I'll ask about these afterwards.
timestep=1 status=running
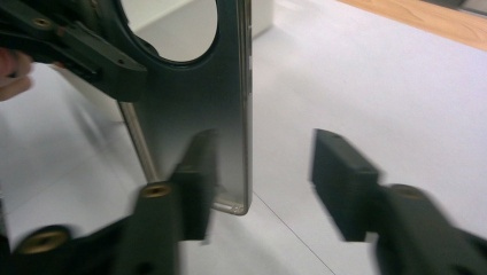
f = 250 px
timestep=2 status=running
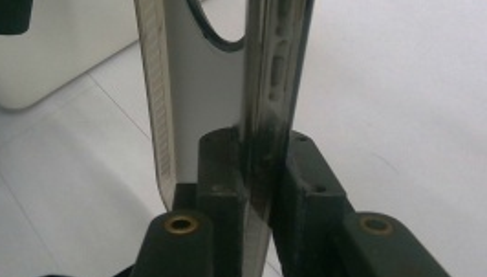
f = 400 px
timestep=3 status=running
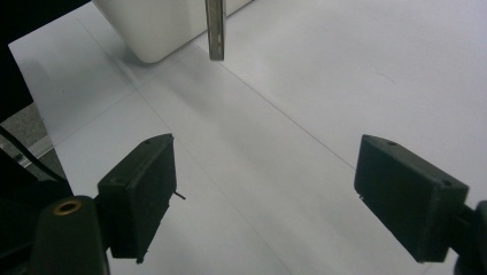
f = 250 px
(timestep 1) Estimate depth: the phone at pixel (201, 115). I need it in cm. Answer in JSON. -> {"estimate_cm": 14.8}
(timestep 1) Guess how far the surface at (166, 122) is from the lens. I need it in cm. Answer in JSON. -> {"estimate_cm": 16.0}
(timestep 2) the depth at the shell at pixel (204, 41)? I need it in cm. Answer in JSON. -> {"estimate_cm": 9.7}
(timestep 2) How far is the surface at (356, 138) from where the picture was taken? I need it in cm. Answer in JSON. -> {"estimate_cm": 26.5}
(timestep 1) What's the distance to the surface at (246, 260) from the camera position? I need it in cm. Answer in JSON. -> {"estimate_cm": 19.6}
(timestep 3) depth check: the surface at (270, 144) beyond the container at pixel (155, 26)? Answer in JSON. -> {"estimate": false}
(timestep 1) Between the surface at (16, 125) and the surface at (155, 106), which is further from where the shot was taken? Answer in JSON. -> {"estimate": "surface at (16, 125)"}
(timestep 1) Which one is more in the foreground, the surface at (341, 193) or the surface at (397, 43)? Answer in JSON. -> {"estimate": "surface at (341, 193)"}
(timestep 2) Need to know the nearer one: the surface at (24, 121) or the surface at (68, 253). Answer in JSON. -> {"estimate": "surface at (68, 253)"}
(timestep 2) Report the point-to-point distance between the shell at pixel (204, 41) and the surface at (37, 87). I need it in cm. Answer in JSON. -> {"estimate_cm": 23.0}
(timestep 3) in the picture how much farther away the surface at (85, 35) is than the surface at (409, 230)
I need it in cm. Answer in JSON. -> {"estimate_cm": 29.4}
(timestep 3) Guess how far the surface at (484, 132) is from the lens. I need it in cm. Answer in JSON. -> {"estimate_cm": 19.9}
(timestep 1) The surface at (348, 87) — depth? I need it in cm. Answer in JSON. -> {"estimate_cm": 27.9}
